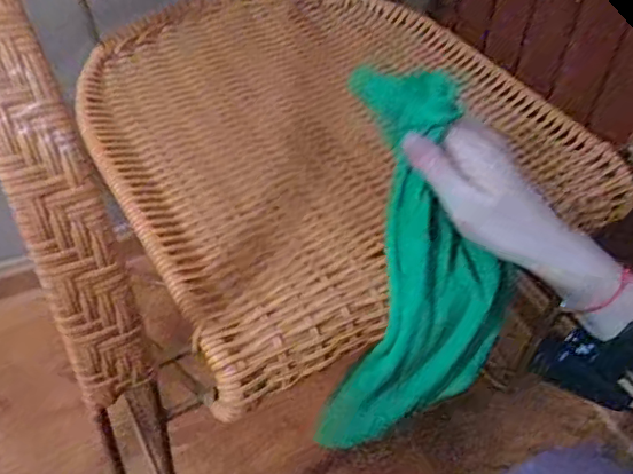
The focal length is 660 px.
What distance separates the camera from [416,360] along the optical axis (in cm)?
52.6

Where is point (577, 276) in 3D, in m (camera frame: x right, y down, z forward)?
(0.170, 0.026, 0.433)

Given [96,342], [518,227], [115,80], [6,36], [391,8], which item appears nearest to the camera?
[6,36]

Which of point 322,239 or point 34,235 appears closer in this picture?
point 34,235

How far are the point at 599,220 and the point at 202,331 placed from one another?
350 millimetres

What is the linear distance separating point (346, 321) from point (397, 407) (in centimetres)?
13.7

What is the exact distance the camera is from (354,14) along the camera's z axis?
2.365ft

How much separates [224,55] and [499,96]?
0.274 meters

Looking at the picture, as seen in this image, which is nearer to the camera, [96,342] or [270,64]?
[96,342]

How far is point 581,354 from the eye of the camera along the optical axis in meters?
0.470

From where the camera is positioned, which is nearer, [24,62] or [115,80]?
[24,62]

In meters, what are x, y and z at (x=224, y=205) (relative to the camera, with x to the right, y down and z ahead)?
(-0.071, -0.024, 0.512)

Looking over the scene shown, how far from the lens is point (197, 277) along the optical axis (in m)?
0.456

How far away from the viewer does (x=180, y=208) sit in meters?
0.505

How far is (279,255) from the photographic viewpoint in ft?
1.581

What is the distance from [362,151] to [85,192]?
29.1cm

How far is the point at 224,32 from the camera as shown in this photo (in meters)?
0.672

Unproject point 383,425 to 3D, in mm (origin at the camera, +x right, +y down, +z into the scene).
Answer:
(56, 158, 556)

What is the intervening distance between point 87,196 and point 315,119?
0.297 metres

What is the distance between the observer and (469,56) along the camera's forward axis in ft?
2.218

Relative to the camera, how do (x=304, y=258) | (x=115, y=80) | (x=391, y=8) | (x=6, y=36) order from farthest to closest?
(x=391, y=8), (x=115, y=80), (x=304, y=258), (x=6, y=36)

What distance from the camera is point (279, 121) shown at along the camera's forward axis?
60.0cm

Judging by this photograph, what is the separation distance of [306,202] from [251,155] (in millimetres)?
69
